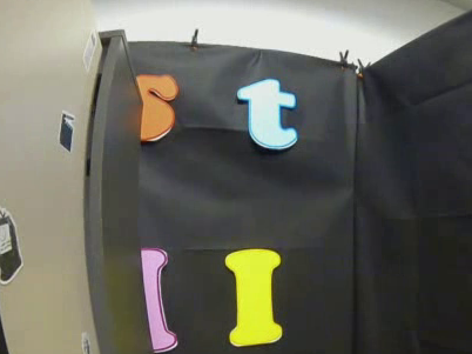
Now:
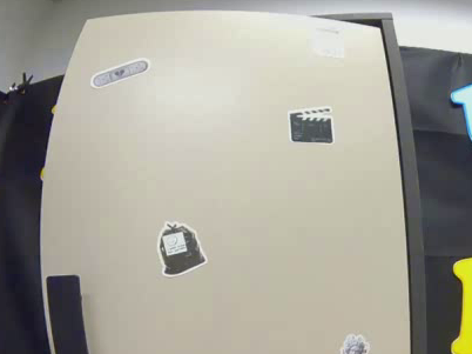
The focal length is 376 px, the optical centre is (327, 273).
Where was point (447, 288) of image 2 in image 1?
[221, 280]
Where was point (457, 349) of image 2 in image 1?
[235, 339]
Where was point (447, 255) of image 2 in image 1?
[219, 248]
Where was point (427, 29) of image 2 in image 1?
[237, 26]
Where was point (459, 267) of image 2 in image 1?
[231, 259]
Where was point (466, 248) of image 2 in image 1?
[240, 241]
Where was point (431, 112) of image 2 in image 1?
[215, 109]
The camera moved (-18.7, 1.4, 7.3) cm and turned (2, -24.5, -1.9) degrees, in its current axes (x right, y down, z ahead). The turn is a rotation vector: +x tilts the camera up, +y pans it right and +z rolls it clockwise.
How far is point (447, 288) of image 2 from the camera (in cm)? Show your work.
In image 1: (221, 280)
Lens distortion: too large to triangulate
Depth: about 104.5 cm
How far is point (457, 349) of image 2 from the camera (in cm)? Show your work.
In image 1: (235, 339)
Lens distortion: too large to triangulate
Depth: about 104.9 cm
